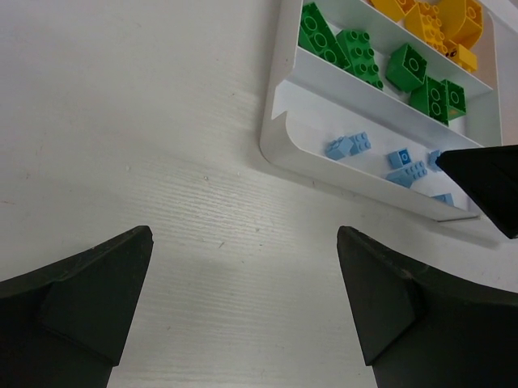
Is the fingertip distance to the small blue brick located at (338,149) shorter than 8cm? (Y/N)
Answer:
N
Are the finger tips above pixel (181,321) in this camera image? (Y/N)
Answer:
Y
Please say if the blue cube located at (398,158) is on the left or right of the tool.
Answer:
Right
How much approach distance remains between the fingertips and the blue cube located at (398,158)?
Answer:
Roughly 12.7cm
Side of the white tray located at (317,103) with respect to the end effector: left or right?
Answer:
Right
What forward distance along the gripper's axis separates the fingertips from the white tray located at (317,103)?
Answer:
Roughly 14.7cm
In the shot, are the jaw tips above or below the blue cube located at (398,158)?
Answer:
Below
